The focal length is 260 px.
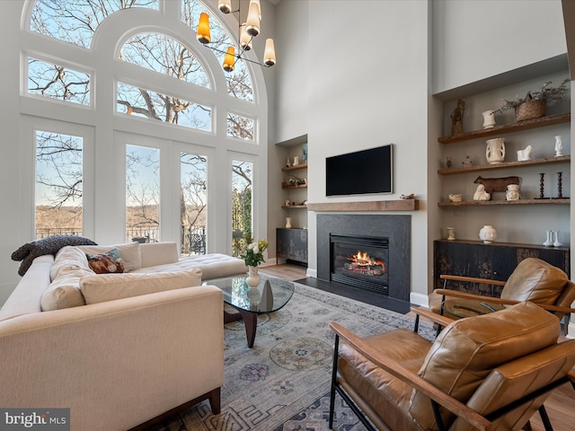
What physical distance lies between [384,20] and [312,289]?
407 cm

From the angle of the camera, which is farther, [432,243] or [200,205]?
[200,205]

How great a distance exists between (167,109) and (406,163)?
4.08 metres

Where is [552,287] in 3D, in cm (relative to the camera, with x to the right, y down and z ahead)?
(175, 48, 174)

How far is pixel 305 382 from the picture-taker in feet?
5.93

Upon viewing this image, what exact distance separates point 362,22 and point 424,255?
11.8 feet

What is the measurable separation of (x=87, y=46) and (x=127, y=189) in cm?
215

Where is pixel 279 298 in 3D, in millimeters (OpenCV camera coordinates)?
(-70, 760, 2414)

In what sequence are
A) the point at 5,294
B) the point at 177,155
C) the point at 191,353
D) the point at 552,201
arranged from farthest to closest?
1. the point at 177,155
2. the point at 5,294
3. the point at 552,201
4. the point at 191,353

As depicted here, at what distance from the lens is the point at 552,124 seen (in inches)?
117

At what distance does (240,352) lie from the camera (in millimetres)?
2207

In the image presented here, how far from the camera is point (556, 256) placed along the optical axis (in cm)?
265

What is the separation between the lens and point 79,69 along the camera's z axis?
12.6 feet

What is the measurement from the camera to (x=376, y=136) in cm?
392

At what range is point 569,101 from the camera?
9.53 ft

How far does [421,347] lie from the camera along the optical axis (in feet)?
4.84

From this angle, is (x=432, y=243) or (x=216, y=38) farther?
(x=216, y=38)

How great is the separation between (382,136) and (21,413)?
4.19 metres

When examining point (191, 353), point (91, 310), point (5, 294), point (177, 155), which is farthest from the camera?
point (177, 155)

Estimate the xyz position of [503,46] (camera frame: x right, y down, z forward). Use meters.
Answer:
(2.44, -1.91, 2.98)

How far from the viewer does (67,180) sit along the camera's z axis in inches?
148

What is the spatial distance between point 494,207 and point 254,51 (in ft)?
17.6

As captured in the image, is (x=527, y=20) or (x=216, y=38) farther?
(x=216, y=38)
